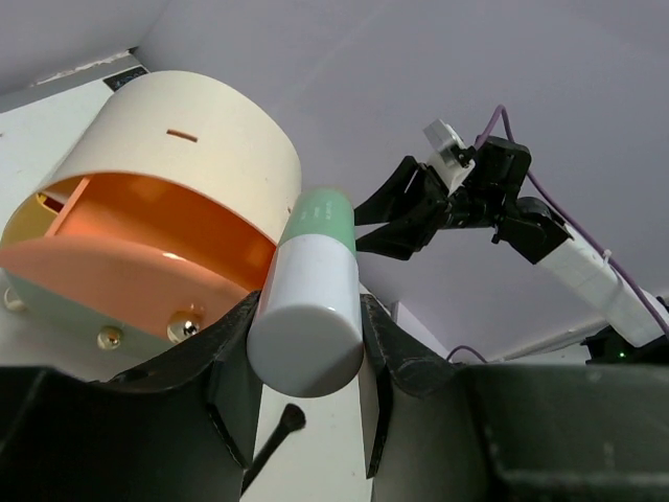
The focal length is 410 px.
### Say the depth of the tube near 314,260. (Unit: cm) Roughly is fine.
12 centimetres

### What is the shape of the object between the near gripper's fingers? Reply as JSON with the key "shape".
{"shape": "cylinder"}

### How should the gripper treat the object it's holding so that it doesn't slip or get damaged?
Keep a firm but gentle grip on its sides and move it slowly, away from the container next to it.

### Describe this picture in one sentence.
A black gripper holds a white and green object beside a rounded cream container with an orange inside, while another robot arm with a black gripper reaches in from the right.

